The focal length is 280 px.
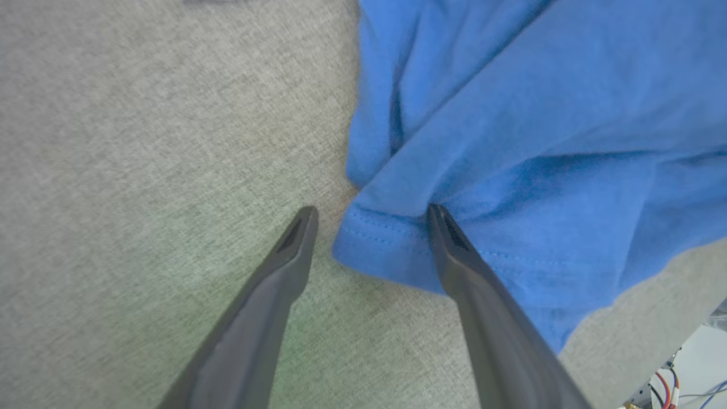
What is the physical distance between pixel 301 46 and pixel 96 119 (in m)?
0.070

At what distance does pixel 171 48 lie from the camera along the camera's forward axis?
0.088 m

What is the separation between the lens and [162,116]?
0.288 ft

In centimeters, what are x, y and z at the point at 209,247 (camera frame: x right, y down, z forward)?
(-5.1, 1.8, 9.2)

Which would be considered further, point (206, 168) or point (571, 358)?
point (571, 358)

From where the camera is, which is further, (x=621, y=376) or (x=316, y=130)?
(x=621, y=376)

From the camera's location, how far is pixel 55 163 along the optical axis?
0.275 ft

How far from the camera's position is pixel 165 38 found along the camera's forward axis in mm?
87

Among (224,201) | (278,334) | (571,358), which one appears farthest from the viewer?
(571,358)

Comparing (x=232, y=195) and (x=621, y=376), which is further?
(x=621, y=376)

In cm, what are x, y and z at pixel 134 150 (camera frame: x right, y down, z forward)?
(-7.3, -1.3, 8.7)

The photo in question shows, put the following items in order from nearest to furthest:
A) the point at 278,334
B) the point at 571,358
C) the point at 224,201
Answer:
the point at 278,334, the point at 224,201, the point at 571,358

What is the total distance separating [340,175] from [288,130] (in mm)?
23

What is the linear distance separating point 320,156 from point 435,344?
0.086m

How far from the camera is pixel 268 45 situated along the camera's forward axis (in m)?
0.091

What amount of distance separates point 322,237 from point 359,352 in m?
0.047

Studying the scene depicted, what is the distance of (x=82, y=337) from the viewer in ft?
0.287

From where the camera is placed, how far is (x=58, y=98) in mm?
83

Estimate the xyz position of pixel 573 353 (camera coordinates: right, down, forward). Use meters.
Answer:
(0.098, 0.075, 0.123)

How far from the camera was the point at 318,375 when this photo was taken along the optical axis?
4.01 inches

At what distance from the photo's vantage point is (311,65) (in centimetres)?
9.4

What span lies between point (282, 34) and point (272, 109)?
0.025m

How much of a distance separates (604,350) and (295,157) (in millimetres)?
168
